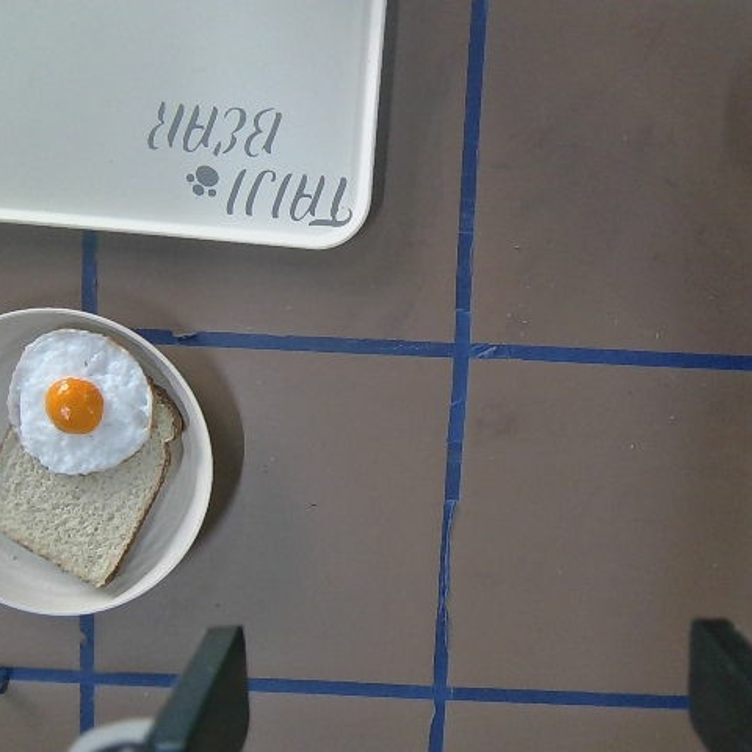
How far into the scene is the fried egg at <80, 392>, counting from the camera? It's 44.9 cm away.
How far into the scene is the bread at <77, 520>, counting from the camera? It's 46.9 cm away.
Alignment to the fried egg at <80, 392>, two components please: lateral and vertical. You'd go 21.5 cm to the left and 1.5 cm up.
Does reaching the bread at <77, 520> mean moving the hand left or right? Should be left.
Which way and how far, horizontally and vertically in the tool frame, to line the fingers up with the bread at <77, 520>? To line the gripper up with the bread at <77, 520> in its own frame, it should move 22.6 cm to the left and 7.0 cm down.
